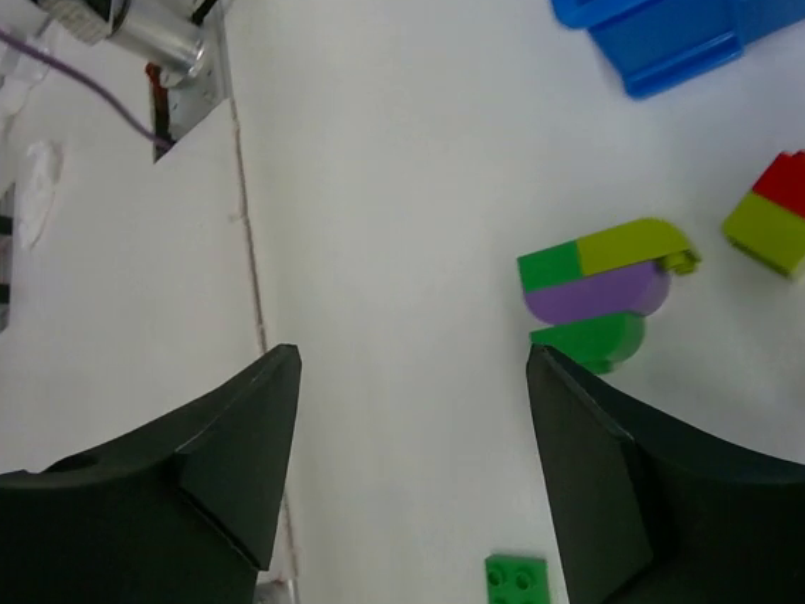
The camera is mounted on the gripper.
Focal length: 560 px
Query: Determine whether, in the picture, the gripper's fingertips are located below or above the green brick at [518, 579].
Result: above
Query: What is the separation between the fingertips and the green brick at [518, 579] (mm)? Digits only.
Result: 191
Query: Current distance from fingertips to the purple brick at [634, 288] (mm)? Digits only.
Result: 138
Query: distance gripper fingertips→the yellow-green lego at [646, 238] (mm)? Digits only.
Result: 146
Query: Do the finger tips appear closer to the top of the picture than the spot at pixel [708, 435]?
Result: yes
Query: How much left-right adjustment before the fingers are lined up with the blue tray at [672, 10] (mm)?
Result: right by 106
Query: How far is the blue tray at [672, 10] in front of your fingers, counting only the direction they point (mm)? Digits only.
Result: 148
